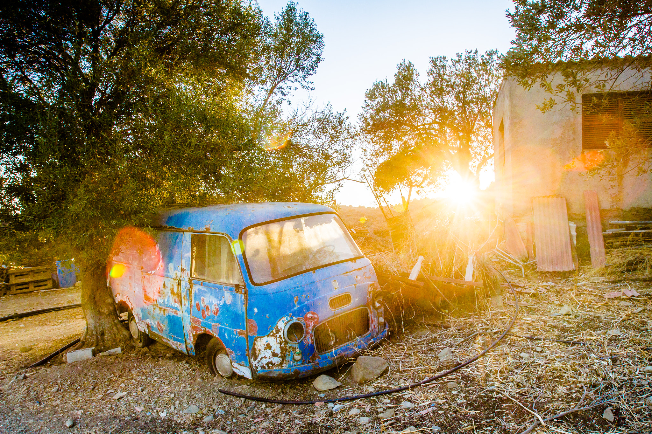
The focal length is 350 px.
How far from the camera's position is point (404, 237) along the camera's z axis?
6660mm

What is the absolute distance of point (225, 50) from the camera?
7117mm

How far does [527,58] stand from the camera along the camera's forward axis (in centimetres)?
558

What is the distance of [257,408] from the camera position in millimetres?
3619

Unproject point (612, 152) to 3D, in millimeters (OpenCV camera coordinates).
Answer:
(5775, -1303, 7035)

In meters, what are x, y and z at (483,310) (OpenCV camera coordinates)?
(2.38, 1.41, 5.27)

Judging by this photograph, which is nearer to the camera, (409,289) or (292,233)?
(292,233)

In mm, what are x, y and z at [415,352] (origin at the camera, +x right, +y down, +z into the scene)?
(1110, 1677, 4305)

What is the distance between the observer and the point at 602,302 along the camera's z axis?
5.15m

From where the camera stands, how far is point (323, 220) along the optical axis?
4.79 meters

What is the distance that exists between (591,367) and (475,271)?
231 centimetres

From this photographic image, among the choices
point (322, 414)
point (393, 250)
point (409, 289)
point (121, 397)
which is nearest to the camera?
point (322, 414)

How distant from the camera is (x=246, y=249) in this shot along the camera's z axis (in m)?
3.96

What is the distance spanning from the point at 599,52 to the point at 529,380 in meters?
4.90

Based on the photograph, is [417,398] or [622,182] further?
[622,182]

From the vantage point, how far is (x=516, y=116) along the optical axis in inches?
333

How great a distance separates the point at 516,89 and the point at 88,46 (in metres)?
8.78

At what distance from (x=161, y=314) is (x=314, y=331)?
7.74 ft

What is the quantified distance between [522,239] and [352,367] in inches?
237

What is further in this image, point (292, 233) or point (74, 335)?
point (74, 335)

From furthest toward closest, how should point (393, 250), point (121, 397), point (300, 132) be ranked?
point (300, 132)
point (393, 250)
point (121, 397)

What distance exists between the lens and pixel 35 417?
3.83 m

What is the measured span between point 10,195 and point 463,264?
669 cm
